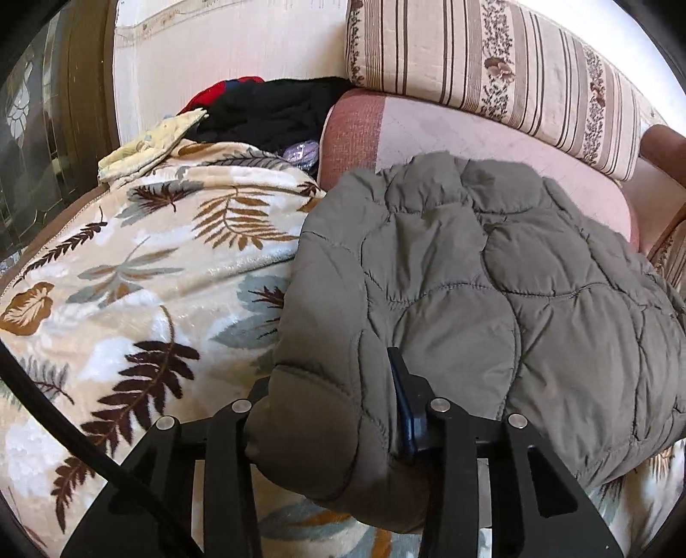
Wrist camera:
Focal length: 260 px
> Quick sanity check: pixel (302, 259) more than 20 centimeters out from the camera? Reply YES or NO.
NO
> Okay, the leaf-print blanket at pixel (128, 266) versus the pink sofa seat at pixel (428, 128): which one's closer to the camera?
The leaf-print blanket.
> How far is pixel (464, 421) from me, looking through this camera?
I'd estimate 6.4 centimeters.
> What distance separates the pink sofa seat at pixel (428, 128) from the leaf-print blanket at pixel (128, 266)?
I'd say 48.1 centimeters.
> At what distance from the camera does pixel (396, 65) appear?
I'd estimate 32.2 centimeters.
